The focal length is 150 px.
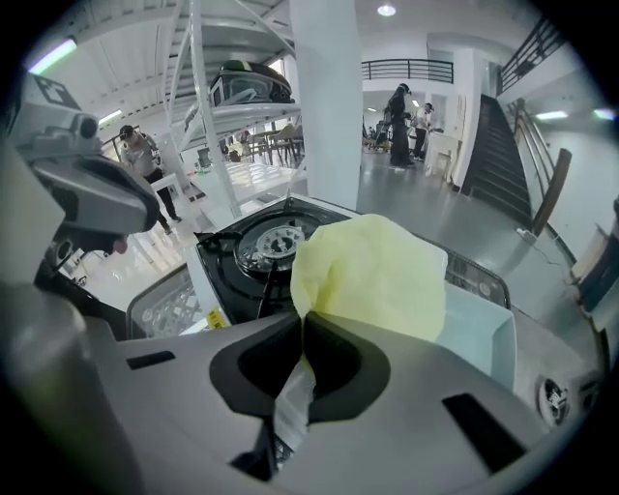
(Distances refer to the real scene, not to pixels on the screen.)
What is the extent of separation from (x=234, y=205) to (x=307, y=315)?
25.36 inches

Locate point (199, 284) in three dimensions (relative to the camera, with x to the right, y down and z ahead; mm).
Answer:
(-133, 52, 153)

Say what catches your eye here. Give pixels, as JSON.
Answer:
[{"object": "pale yellow cloth", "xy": [372, 275]}]

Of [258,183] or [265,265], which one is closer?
[265,265]

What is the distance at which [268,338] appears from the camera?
6.7cm

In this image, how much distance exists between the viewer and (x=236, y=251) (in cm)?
18.5

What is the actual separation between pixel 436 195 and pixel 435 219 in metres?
0.66

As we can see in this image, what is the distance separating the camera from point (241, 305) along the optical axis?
132 mm

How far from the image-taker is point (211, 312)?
125 millimetres

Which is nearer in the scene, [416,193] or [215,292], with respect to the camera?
[215,292]

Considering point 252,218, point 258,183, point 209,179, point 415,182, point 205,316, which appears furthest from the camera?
point 415,182

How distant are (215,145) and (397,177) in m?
2.55

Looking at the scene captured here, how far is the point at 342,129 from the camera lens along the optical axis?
1.985 feet

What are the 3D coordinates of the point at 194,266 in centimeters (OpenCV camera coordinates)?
(-16.0, 3.4, 17.8)

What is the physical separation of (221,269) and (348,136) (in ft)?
2.68

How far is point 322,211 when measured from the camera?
0.837 ft

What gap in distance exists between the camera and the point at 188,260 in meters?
0.19

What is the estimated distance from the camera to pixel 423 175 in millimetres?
2050
